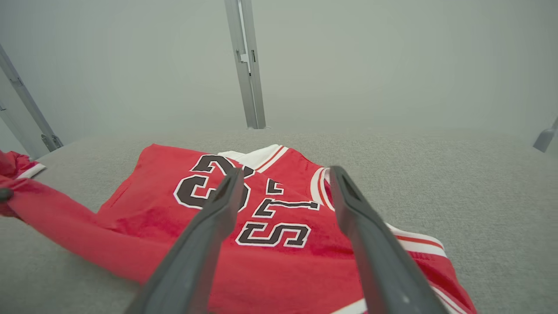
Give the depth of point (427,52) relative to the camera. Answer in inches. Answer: 23.7 inches.
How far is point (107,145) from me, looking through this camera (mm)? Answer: 476 millimeters.
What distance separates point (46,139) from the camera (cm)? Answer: 100.2 centimeters.
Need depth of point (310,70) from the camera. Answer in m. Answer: 0.682 meters.
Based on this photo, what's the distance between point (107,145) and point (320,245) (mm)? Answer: 515 millimeters.
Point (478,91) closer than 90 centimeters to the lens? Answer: Yes.
